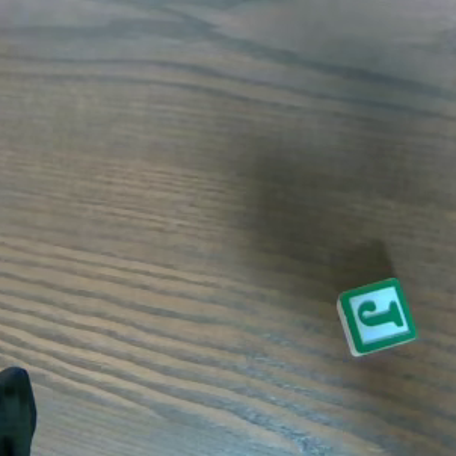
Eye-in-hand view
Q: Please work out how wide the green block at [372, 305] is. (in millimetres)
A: I'd say 32 mm.
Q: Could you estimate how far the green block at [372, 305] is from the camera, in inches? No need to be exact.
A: The green block at [372, 305] sits about 9 in away.
